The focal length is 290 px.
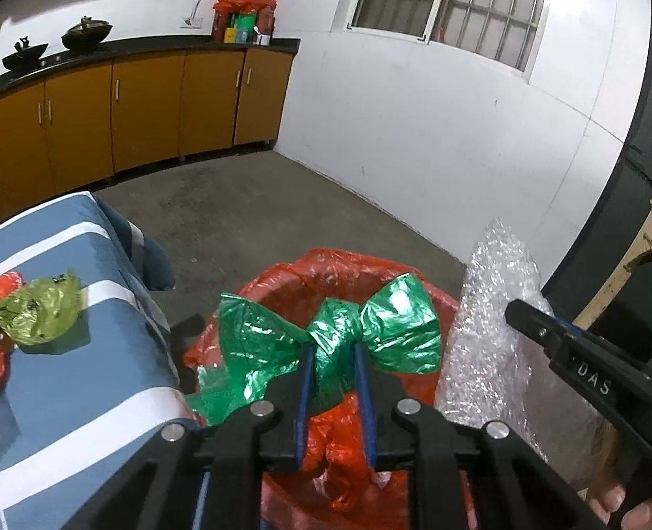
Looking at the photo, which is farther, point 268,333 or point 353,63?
point 353,63

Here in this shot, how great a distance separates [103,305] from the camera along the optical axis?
0.661 feet

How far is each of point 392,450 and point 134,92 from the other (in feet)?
5.671

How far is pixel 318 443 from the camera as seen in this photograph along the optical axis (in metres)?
0.262

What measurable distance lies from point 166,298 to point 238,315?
0.873 m

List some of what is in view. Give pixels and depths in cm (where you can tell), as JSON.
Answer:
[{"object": "yellow-green wrapper", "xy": [27, 313]}, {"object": "red bag", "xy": [289, 275], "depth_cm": 27.8}, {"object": "crumpled green foil wrapper", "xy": [384, 327], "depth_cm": 12.0}, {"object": "bubble wrap", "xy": [494, 313], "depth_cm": 16.6}]

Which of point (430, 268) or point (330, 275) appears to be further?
point (430, 268)

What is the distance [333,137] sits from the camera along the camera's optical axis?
5.456 feet

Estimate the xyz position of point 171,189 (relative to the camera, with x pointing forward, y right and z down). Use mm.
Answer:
(1365, -821, -408)

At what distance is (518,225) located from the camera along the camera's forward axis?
109.8 cm

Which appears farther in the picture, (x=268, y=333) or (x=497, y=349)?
(x=497, y=349)

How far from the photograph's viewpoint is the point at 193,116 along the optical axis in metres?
1.439

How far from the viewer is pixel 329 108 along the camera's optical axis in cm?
160.0

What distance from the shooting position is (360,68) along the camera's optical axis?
4.464 feet

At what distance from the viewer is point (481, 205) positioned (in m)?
1.199

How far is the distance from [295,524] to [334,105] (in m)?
1.828

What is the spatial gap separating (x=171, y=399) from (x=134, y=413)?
3.1 cm

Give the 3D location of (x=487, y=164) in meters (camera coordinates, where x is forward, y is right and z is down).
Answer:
(1.109, 0.717, -0.460)
